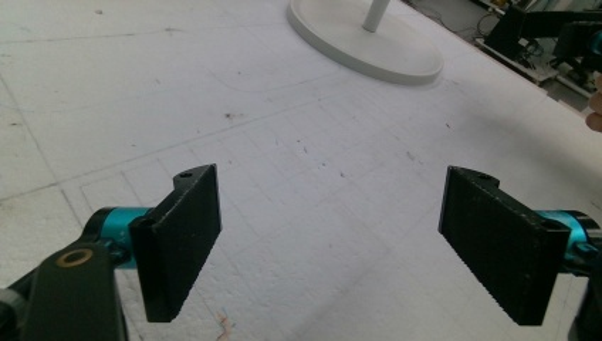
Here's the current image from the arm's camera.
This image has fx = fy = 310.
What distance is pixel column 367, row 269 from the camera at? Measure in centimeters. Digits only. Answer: 16.9
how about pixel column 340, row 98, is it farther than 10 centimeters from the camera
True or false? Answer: true
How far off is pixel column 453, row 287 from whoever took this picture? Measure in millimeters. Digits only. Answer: 178
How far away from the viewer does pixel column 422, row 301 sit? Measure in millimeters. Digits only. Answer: 166
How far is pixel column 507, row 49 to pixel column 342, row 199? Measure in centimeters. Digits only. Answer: 283.0
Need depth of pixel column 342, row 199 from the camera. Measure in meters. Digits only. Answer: 0.198
